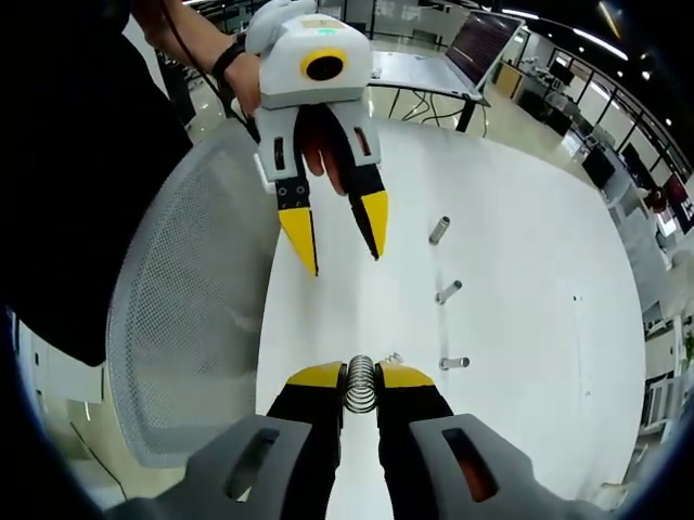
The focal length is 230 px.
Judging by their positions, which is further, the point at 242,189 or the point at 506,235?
the point at 506,235

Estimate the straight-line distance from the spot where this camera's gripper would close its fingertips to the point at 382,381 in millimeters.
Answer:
37

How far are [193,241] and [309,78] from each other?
0.240m

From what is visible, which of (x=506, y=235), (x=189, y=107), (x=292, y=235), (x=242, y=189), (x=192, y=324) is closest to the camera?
(x=292, y=235)

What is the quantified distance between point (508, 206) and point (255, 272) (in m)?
0.510

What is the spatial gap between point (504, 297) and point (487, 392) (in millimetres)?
153

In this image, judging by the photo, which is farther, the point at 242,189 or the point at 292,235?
the point at 242,189

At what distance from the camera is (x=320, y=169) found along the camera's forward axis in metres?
0.182

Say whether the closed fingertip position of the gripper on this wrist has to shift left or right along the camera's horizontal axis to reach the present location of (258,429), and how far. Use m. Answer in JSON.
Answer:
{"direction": "left", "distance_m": 0.033}

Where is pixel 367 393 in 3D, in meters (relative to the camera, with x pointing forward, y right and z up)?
(0.105, 0.006, -0.066)

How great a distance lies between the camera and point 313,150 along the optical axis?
0.174 metres

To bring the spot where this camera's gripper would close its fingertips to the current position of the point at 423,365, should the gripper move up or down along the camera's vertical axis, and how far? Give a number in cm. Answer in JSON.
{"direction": "down", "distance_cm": 6.7}

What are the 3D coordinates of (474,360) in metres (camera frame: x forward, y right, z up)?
(0.269, 0.164, -0.132)

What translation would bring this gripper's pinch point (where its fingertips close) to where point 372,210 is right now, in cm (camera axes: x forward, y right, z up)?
(3.3, 0.8, 10.0)

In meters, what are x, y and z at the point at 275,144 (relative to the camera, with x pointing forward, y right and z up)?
(0.138, -0.056, 0.084)

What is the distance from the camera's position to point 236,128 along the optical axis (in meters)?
0.258

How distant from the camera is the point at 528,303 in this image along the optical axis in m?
0.308

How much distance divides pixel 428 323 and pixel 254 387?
262 mm

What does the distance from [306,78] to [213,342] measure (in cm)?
30.4

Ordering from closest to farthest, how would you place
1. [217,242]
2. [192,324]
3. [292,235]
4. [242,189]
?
[292,235] < [192,324] < [217,242] < [242,189]

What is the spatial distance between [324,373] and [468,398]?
0.257 metres

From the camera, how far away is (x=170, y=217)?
0.659ft

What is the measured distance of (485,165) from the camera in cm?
46.1

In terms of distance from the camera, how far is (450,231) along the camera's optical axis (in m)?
0.360

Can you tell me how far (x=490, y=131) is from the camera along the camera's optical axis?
198.1 cm

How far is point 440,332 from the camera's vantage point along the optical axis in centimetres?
28.6

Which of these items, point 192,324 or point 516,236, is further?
point 516,236
